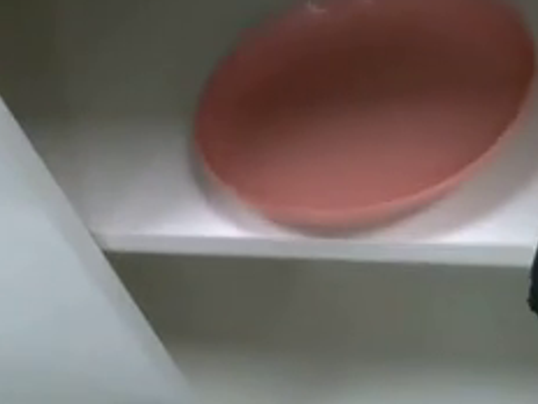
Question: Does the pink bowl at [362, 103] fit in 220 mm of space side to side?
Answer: yes

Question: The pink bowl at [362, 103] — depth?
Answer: ~37.5 cm

